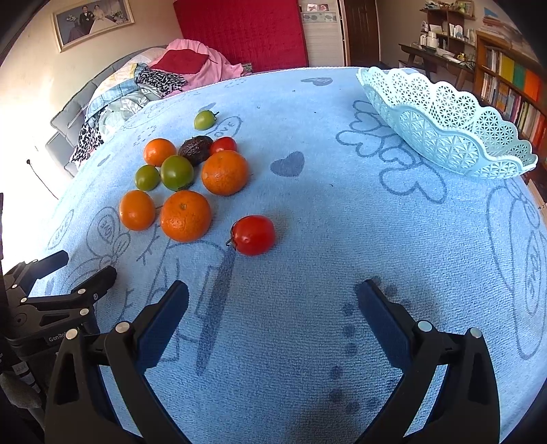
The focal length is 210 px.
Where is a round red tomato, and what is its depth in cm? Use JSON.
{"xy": [253, 234], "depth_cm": 12.4}
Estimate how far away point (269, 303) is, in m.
0.116
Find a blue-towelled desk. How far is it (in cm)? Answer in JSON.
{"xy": [307, 212], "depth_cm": 14.9}
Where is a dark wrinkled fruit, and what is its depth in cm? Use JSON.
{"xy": [195, 150], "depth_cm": 19.0}
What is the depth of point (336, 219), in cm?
14.0
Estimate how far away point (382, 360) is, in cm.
8.3
